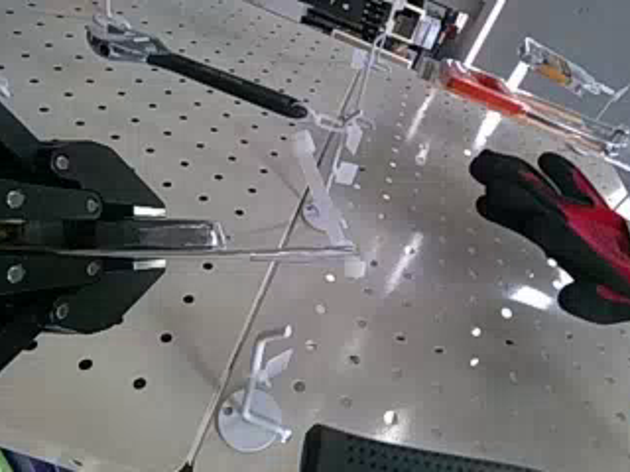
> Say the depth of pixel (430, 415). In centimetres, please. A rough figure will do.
25 centimetres
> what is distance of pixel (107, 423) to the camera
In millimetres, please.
208 millimetres
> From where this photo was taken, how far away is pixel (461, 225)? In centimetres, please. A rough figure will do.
40 centimetres
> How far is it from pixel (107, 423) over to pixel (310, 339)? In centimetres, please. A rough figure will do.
12 centimetres
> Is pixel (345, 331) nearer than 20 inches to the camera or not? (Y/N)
Y
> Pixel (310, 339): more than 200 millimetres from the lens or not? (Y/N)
Y
